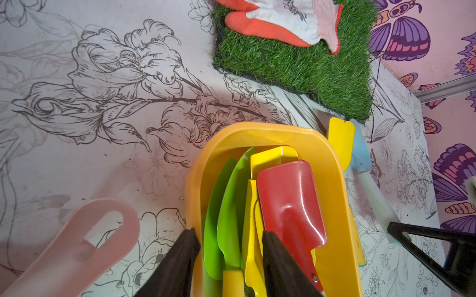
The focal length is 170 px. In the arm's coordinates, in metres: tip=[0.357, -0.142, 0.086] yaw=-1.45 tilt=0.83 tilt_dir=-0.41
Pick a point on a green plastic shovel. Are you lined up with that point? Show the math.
Green plastic shovel: at (226, 195)
Where the gripper would land, going straight down: (214, 230)
Offset right in the image ≈ 0.008 m
Offset up in the image ≈ 0.022 m
Image right, in the arm's axes = (cos(yaw), sin(yaw)) = (cos(-1.45), sin(-1.45)) = (0.121, -0.993)
Image up, in the arm's axes = (-sin(yaw), cos(yaw)) = (0.993, 0.121)
Move = offset right · image right + offset up · image up = 0.008 · (0.121, -0.993) + 0.022 · (0.993, 0.121) = (0.023, -0.005) m
Target = tip + move = (0.357, -0.142) + (0.023, -0.005) = (0.380, -0.147) m
Length of the move = √(0.023² + (-0.005)²) = 0.024 m
Lined up (within 0.02 m)? 0.024 ≥ 0.02, so no
